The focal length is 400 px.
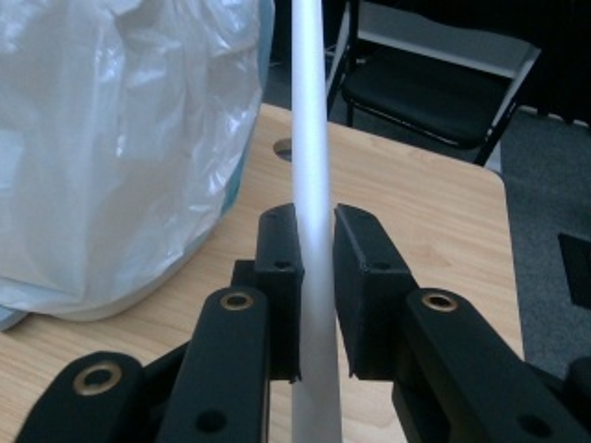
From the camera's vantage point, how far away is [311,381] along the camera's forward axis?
0.297ft

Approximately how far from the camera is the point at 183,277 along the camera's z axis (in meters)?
0.329

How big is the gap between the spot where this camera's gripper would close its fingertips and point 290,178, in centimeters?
33.3

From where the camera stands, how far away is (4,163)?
155 mm

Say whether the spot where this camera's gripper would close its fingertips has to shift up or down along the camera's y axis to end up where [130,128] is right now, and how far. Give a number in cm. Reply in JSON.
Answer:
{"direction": "up", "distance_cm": 4.7}

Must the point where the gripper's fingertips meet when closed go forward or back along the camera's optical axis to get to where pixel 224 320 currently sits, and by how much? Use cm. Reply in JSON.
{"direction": "back", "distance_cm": 4.7}

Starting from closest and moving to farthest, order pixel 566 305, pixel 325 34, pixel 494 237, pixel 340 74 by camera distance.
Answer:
pixel 494 237 → pixel 340 74 → pixel 566 305 → pixel 325 34

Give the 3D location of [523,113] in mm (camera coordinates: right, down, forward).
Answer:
(1145, -544, 2072)

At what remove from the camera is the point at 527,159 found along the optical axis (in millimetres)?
1762

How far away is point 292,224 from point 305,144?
0.034 meters

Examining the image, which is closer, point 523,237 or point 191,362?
point 191,362

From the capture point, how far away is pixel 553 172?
67.36 inches

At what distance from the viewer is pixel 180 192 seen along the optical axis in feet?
0.762

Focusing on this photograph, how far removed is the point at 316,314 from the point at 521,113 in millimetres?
2344

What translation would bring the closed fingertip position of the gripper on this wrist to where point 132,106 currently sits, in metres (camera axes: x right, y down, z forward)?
(-0.073, -0.056, 0.055)

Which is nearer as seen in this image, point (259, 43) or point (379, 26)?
point (259, 43)

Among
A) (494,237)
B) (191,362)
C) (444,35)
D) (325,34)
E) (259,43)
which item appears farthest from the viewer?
(325,34)

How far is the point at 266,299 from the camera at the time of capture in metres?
0.072

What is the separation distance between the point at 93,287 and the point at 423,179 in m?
0.379

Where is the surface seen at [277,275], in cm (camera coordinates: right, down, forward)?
(-0.3, 1.0, 7.6)

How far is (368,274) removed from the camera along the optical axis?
7.5cm

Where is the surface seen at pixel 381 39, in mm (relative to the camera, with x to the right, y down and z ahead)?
(382, -816, 1815)

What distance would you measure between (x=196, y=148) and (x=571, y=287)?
1374mm

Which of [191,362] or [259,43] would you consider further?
[259,43]

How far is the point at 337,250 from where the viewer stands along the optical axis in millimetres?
98

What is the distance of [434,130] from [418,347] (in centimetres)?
96.7

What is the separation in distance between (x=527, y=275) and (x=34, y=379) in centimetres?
134.5
